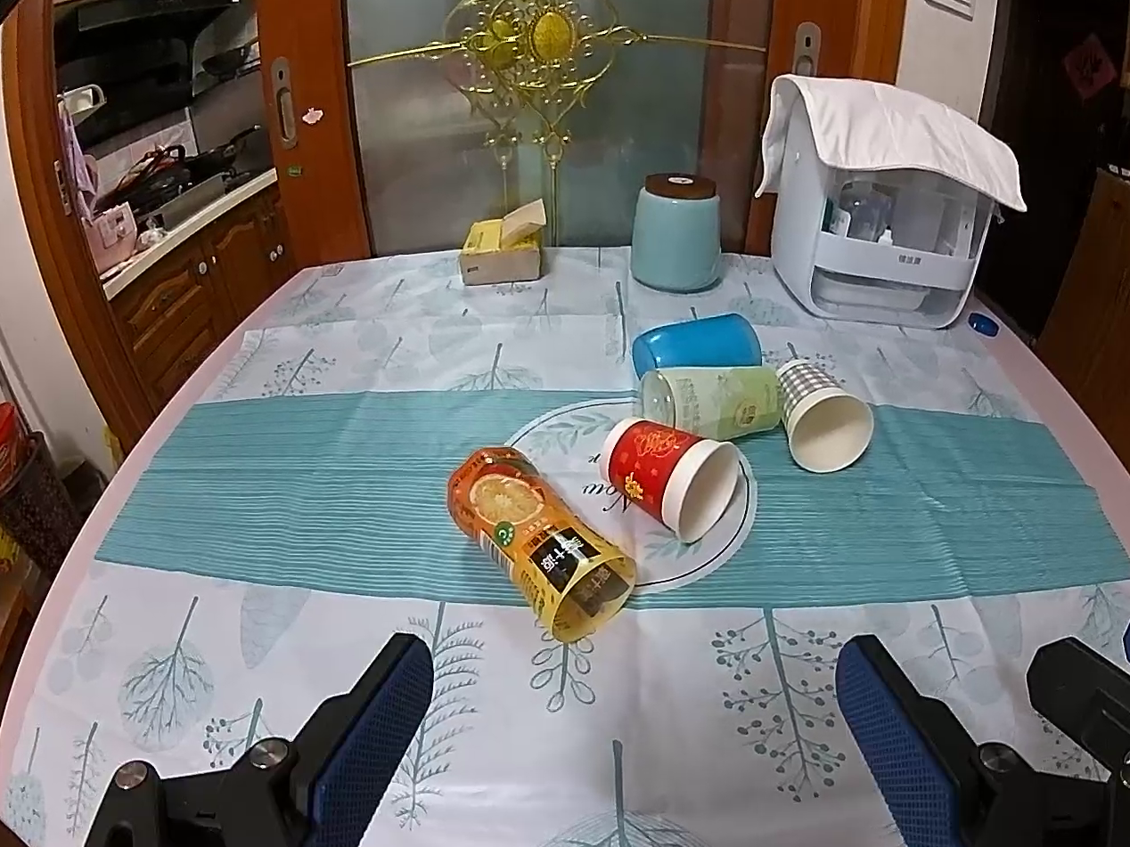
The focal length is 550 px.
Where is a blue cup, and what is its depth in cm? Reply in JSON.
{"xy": [696, 345], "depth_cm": 45.6}
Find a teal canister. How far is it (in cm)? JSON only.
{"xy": [676, 238], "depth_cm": 59.2}
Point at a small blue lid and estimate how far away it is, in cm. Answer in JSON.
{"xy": [984, 324], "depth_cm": 65.6}
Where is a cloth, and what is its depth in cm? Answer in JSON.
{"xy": [902, 134], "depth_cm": 43.9}
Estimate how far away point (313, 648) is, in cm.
29.9
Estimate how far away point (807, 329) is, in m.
0.60
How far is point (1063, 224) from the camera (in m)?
1.48
